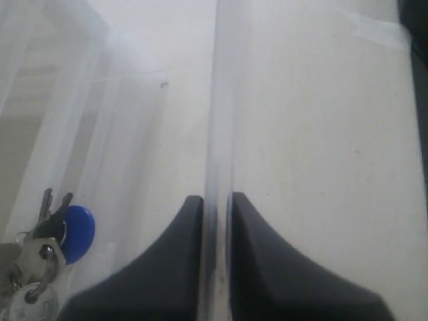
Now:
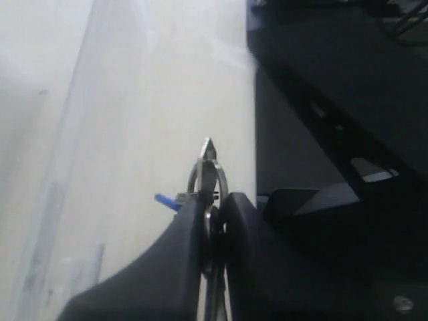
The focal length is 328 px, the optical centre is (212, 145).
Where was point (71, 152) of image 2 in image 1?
[202, 148]
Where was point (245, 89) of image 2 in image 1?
[402, 72]
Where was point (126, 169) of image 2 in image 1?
[263, 167]
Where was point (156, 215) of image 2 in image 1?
[305, 221]
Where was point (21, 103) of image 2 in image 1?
[145, 97]
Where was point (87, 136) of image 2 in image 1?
[217, 131]
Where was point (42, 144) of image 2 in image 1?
[171, 139]
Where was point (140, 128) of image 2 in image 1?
[274, 122]
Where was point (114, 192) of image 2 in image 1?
[254, 193]
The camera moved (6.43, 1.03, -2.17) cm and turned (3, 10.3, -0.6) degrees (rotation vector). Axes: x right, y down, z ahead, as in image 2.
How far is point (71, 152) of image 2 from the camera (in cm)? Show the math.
Same point in image 1: (202, 148)
Lens distortion: small
Corrected for the turn = (202, 148) rotated by (-3, -10.3, 0.6) degrees = (142, 165)
Parallax in x = 142 - 71 = 71 px
Pixels from centre = 142 - 212 = -70 px
Depth = (focal length * move right - pixels from centre * move ahead) / parallax = (328 * 6.43 - (-70) * (-2.17)) / 71 = (2109.04 - 151.9) / 71 = 1957.14 / 71 = 27.6 cm
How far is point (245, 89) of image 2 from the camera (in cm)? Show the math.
Same point in image 1: (402, 72)
Lens distortion: small
Corrected for the turn = (402, 72) rotated by (-3, -10.3, 0.6) degrees = (329, 96)
Parallax in x = 329 - 245 = 84 px
Pixels from centre = 329 - 212 = 117 px
Depth = (focal length * move right - pixels from centre * move ahead) / parallax = (328 * 6.43 - 117 * (-2.17)) / 84 = (2109.04 - (-253.89)) / 84 = 2362.93 / 84 = 28.1 cm
